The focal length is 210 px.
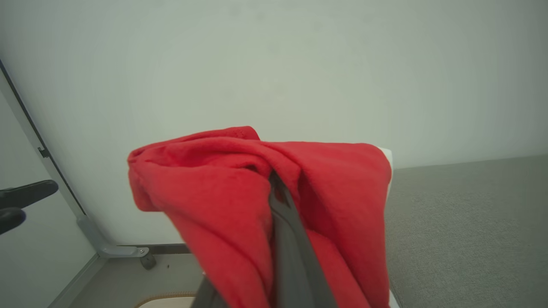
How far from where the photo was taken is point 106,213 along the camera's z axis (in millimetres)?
772

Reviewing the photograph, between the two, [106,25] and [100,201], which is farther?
[100,201]

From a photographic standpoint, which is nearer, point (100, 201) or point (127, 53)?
point (127, 53)

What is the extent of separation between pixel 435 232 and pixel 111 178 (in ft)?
2.901

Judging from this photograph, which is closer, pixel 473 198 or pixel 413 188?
pixel 473 198

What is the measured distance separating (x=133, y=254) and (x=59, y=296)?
23.9cm

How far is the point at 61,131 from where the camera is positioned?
628 millimetres

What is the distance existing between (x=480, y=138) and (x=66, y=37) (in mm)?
1075

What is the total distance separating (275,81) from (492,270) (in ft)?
1.663

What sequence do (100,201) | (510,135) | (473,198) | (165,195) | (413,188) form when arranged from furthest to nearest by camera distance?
(100,201), (510,135), (413,188), (473,198), (165,195)

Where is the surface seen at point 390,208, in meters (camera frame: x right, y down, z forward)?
(0.218, 0.070, 0.394)

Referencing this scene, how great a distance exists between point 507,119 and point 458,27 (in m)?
0.259

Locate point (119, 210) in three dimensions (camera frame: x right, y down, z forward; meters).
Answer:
(-0.569, 0.142, 0.759)

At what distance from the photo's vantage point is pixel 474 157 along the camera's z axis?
1.744 feet

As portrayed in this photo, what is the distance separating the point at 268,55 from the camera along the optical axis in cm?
48.4

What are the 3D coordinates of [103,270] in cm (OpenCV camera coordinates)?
(-67.4, 38.8, 80.2)

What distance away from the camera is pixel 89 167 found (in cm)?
68.3

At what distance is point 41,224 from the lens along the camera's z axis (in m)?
0.619

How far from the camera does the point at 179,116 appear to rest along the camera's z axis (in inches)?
22.65

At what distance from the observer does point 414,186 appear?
0.430 metres

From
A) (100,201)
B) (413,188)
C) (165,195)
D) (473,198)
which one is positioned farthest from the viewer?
(100,201)

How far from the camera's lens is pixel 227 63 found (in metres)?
0.500

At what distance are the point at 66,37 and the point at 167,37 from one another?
0.278 meters
